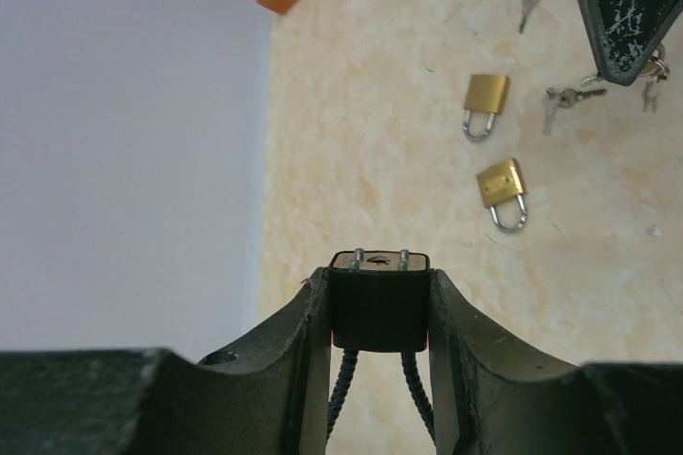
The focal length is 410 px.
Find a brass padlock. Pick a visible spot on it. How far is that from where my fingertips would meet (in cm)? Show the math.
Where the fingertips would meet: pixel (382, 280), depth ≈ 14.9 cm
Brass padlock: pixel (502, 189), depth ≈ 33.6 cm
Forward = object depth − fingertip depth = 33.6 − 14.9 = 18.7 cm
Right of the fingertips ≈ 9.8 cm
Down from the fingertips ≈ -5.1 cm
Straight-line distance = √(forward² + right² + down²) = √(18.7² + 9.8² + (-5.1)²) = 21.7 cm
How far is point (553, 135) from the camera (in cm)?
32.0
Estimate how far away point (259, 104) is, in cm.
68.7
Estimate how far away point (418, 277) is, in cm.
12.8
